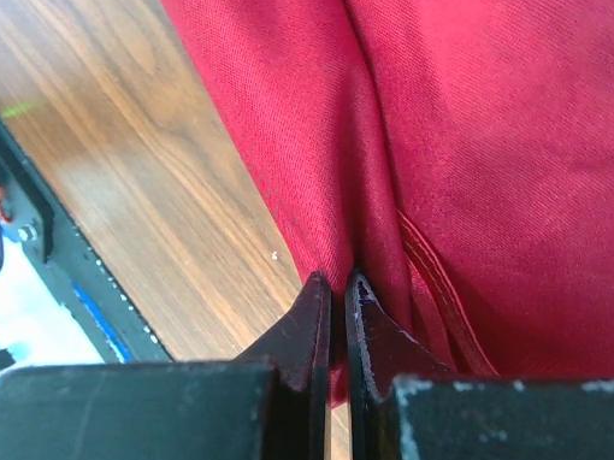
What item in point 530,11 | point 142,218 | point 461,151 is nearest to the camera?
point 530,11

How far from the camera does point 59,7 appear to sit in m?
0.227

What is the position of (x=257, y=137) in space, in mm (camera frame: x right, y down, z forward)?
(-13, -25, 129)

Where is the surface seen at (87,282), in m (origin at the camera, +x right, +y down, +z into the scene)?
(-0.159, 0.038, 0.357)

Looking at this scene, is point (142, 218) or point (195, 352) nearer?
point (142, 218)

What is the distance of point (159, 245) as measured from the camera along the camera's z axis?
0.252m

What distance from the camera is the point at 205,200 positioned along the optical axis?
20.4cm

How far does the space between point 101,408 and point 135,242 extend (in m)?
0.253

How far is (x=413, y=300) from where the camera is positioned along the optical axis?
133mm

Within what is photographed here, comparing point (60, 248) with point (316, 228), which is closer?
point (316, 228)

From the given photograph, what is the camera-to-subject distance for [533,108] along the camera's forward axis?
93 mm

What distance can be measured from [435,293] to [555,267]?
0.111ft

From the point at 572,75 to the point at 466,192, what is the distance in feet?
0.116

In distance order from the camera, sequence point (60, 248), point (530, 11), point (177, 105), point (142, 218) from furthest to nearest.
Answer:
point (60, 248) → point (142, 218) → point (177, 105) → point (530, 11)

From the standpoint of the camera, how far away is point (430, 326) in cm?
13.2

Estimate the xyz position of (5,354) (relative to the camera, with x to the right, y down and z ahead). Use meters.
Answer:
(-0.442, 0.183, 0.728)

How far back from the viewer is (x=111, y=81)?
220 mm

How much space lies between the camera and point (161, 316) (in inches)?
11.39

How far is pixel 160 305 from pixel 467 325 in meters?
0.206

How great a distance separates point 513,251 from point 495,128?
3.0cm

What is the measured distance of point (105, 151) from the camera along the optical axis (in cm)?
25.4

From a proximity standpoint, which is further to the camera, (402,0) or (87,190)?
(87,190)

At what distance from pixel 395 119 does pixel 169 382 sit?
9.9 cm
